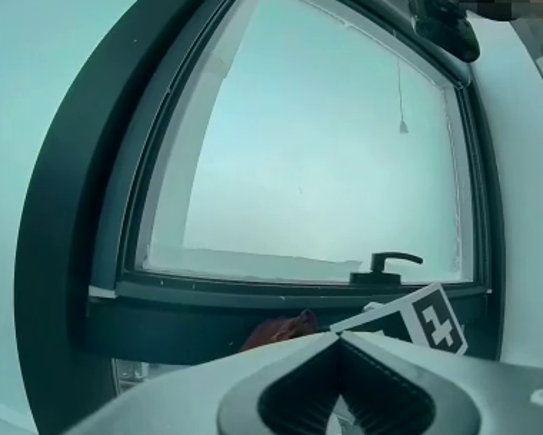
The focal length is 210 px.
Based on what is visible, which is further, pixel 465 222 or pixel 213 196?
pixel 465 222

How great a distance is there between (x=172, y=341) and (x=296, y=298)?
16.2 cm

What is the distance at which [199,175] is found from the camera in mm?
348

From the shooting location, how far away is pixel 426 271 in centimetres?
43.6

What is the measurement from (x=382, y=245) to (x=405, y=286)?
0.10 m

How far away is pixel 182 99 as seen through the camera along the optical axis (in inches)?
12.72

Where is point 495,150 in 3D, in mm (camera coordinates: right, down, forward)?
(722, -246, 464)

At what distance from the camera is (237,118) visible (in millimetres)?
379

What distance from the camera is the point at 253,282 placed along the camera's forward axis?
11.37 inches

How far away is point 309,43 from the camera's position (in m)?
0.45

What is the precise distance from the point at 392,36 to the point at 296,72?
1.234ft

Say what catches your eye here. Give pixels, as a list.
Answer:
- cloth [282,332]

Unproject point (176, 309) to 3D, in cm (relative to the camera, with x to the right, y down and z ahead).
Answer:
(-11.5, 10.5, 24.5)

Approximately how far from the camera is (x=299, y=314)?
0.878 feet

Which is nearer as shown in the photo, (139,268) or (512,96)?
(139,268)

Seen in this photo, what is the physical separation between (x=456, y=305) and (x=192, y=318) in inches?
21.35

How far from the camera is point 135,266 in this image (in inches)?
10.21

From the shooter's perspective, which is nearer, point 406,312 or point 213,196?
point 406,312
